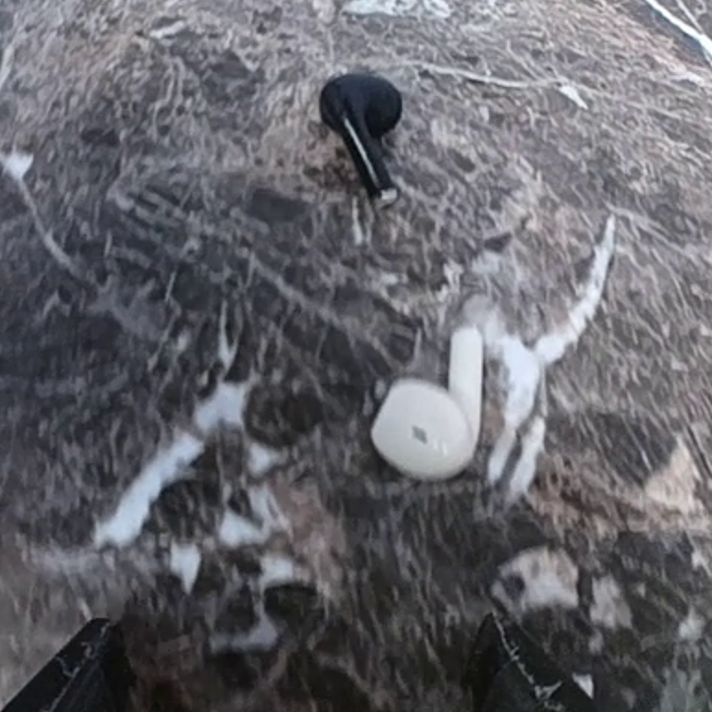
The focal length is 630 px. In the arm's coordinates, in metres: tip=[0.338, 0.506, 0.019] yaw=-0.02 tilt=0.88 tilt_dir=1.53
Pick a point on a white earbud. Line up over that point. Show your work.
White earbud: pixel (423, 425)
Going straight down, the gripper lands at: (299, 652)
Offset right in the image ~ 0.021 m
Offset up in the image ~ 0.038 m
Image right, in the arm's axes = (cos(yaw), sin(yaw)) = (cos(-0.02), sin(-0.02)) = (1.000, -0.020)
Image up, in the arm's axes = (-sin(yaw), cos(yaw)) = (0.020, 1.000)
Move = offset right * image right + offset up * image up = 0.021 * (1.000, -0.020) + 0.038 * (0.020, 1.000) = (0.022, 0.038) m
New position = tip + move = (0.338, 0.506) + (0.022, 0.038) = (0.360, 0.544) m
Distance to move = sqrt(0.022**2 + 0.038**2) = 0.044 m
Lined up before the move (within 0.02 m)? 0.044 >= 0.02, so no
